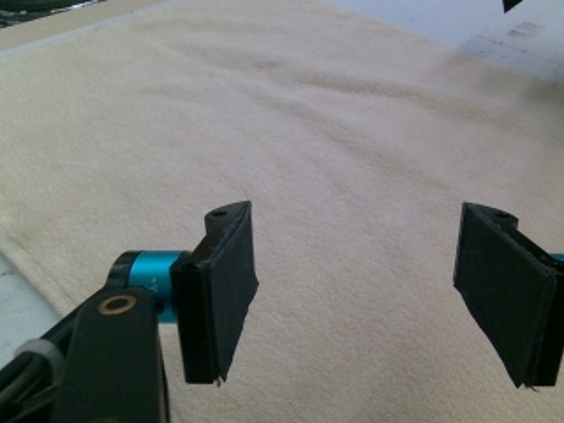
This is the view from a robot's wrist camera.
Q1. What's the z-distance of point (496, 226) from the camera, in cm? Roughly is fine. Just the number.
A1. 8

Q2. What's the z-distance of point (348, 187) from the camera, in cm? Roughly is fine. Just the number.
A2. 22

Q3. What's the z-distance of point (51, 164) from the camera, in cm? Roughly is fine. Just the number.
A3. 23

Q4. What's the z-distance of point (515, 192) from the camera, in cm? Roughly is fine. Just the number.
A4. 21

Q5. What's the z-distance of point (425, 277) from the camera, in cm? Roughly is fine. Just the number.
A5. 18

